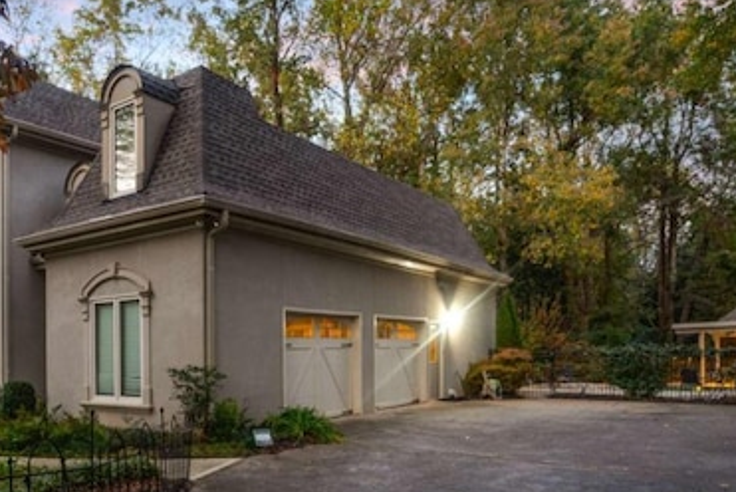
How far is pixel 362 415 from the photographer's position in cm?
1289

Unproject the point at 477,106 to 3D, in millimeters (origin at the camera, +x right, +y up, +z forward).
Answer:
(4768, 6279, 28821)

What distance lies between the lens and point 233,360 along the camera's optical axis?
9774 mm

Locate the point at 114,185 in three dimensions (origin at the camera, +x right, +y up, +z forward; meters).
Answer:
(-4.83, 1.15, 11.17)

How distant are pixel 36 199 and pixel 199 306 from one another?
6.64 m

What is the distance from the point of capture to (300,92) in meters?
25.7

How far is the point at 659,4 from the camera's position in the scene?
94.2ft

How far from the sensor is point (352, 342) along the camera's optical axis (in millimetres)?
13072

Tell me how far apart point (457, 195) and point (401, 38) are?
6.96 metres

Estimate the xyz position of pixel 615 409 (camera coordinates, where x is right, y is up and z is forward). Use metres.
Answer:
(5.92, -4.00, 15.53)

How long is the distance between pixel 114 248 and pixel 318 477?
19.6 ft

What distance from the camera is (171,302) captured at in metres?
9.78

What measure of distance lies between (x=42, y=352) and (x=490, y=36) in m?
20.9

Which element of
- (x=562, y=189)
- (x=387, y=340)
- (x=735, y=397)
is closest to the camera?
(x=387, y=340)

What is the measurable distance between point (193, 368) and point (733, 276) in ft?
120

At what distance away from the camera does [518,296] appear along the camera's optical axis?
3371cm

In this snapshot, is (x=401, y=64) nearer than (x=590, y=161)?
Yes

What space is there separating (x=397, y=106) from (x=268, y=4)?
21.4ft

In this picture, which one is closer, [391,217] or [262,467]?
[262,467]

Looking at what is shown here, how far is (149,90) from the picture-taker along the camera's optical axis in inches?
429

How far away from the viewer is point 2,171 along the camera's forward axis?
12.8 metres

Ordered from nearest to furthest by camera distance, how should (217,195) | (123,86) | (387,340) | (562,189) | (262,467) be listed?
(262,467)
(217,195)
(123,86)
(387,340)
(562,189)

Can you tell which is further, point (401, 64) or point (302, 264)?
point (401, 64)
